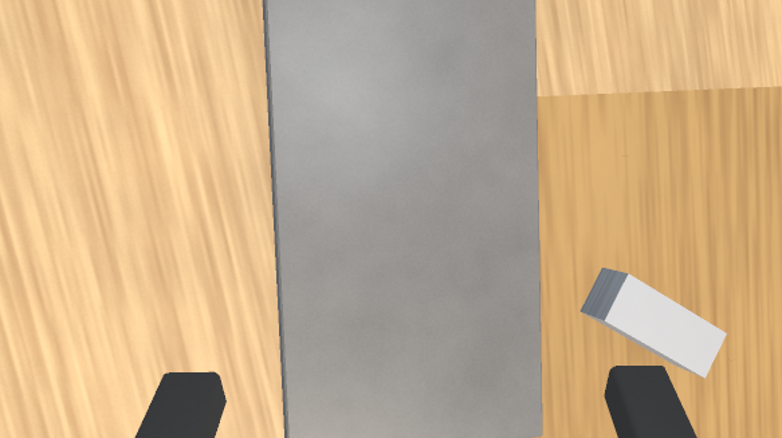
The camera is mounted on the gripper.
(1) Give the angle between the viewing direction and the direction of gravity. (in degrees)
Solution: 14 degrees.
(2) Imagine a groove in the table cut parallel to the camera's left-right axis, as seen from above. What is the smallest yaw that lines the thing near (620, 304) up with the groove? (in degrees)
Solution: 29 degrees.
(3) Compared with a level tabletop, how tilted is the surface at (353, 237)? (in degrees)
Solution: 0 degrees.
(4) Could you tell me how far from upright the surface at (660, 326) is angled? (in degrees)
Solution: 90 degrees.
